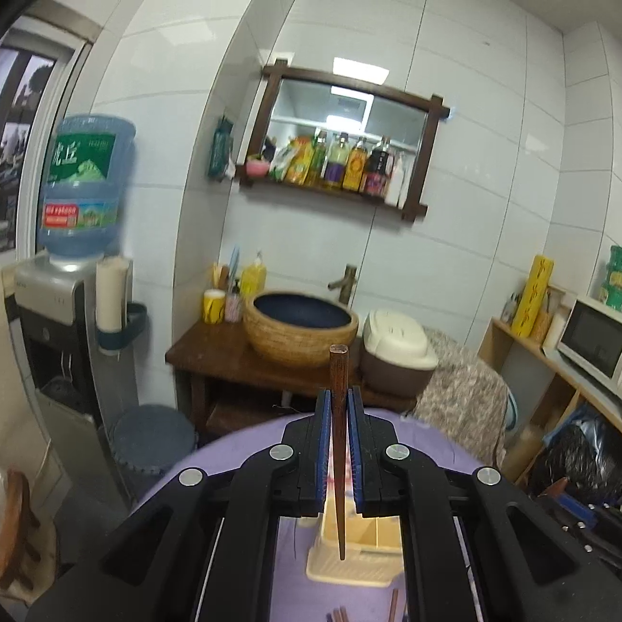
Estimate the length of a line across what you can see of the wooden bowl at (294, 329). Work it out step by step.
Real span ≈ 33.4 cm
Opposite edges: (243, 317), (351, 343)
Span in pixels = √((351 − 243)² + (343 − 317)²) = 111 px
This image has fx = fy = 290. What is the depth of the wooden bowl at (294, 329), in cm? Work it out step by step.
Distance = focal length × real span ÷ span in pixels = 290 × 33.4 ÷ 111 = 87.3 cm
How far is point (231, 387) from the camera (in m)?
1.097
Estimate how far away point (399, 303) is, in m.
1.250
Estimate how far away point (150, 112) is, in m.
0.565
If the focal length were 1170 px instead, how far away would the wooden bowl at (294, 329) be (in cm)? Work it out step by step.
Distance = focal length × real span ÷ span in pixels = 1170 × 33.4 ÷ 111 = 352.1 cm
